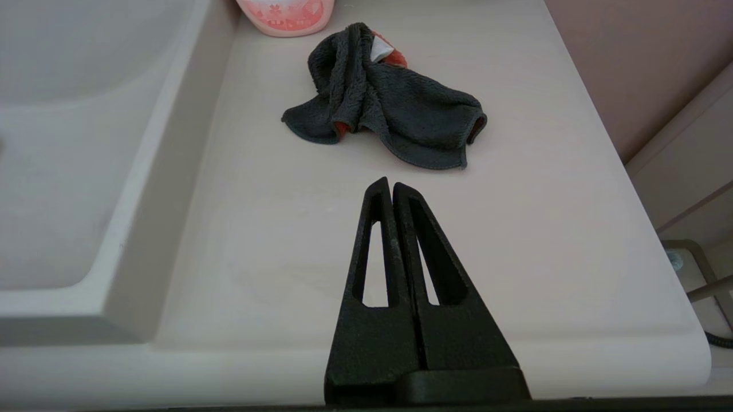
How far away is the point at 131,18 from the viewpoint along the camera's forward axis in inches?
14.54

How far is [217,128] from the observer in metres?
0.35

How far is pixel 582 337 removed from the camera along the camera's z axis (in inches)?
9.76

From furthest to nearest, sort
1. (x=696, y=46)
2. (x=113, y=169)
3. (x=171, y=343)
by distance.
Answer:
(x=696, y=46), (x=113, y=169), (x=171, y=343)

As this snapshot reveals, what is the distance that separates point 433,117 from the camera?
32.7 centimetres

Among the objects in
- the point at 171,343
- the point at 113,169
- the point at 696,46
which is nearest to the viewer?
the point at 171,343

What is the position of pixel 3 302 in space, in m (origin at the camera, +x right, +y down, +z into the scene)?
(-0.213, 0.056, 0.213)

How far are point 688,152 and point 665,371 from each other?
527mm

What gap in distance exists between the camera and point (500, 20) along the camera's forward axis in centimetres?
43.0

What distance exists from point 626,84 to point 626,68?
0.03 m

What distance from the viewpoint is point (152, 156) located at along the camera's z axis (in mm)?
267

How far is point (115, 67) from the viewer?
1.324ft

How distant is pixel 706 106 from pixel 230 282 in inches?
27.96

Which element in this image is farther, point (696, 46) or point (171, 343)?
point (696, 46)

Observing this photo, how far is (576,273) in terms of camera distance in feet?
0.89

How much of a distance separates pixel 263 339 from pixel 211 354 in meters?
0.04

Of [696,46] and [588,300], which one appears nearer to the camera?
[588,300]

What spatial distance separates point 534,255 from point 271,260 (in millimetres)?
201

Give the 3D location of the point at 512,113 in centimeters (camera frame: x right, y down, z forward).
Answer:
(13.9, -9.1, 35.4)

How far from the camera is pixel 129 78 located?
1.337 feet

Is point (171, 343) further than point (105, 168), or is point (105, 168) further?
point (105, 168)

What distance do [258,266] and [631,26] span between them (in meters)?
0.58

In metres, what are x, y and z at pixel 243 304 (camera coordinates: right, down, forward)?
(-0.090, 0.070, 0.265)
